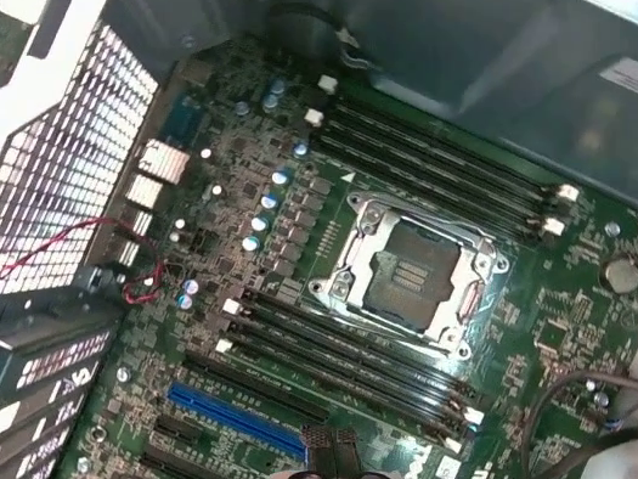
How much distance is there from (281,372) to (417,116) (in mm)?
172

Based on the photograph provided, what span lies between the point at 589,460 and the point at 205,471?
240mm

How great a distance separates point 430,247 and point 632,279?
12.0 centimetres

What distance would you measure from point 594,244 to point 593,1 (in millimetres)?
187

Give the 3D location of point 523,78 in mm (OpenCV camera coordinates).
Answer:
(89, -71, 214)

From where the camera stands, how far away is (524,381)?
0.929 ft

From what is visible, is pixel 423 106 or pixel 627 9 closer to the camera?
pixel 627 9

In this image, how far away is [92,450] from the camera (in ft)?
0.901

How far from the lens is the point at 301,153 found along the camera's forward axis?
0.278 meters

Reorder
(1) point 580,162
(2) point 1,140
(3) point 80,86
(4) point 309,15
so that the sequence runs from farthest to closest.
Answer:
(1) point 580,162
(4) point 309,15
(3) point 80,86
(2) point 1,140

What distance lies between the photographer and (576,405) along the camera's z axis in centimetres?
28.1

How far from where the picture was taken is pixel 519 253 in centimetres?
28.6

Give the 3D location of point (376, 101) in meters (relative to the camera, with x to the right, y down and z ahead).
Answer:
(0.034, -0.082, 0.288)

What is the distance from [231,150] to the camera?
284mm

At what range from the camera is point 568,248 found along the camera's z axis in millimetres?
287

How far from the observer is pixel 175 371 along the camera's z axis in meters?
0.278

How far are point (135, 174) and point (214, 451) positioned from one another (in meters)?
0.166

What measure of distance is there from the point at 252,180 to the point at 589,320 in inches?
8.58

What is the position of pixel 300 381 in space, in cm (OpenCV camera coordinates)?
(-1.1, 8.4, 27.9)

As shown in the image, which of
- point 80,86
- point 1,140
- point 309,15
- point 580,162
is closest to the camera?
point 1,140

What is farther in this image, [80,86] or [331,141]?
[331,141]

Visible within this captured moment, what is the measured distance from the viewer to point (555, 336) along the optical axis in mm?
285
